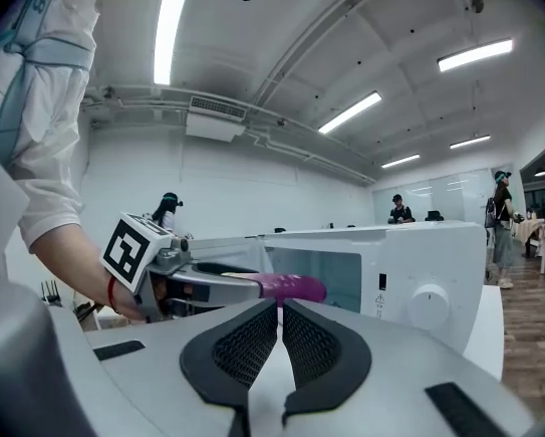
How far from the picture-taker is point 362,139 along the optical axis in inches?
157.82

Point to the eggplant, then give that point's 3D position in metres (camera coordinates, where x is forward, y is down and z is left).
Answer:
[295, 287], at (0.187, 0.091, -0.030)

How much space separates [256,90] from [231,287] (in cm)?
307.5

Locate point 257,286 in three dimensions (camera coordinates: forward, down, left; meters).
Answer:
(0.167, 0.079, 0.018)

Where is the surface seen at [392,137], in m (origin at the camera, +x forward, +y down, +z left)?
(3.676, -2.613, -3.771)

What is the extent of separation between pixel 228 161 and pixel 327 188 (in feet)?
9.16

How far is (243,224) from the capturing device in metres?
2.88

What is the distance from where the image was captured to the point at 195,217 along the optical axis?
2.48 m

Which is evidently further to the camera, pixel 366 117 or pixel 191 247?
pixel 366 117

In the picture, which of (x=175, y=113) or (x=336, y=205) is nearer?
(x=175, y=113)

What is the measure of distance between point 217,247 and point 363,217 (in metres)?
5.78

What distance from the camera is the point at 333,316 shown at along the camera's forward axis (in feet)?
0.23

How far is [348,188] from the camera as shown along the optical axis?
4.68 meters

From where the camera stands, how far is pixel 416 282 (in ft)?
0.33

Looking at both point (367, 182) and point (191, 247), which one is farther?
point (367, 182)

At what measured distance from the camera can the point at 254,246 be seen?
16.08 inches

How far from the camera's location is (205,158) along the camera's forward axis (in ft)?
8.69

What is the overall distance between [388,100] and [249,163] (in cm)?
349.5
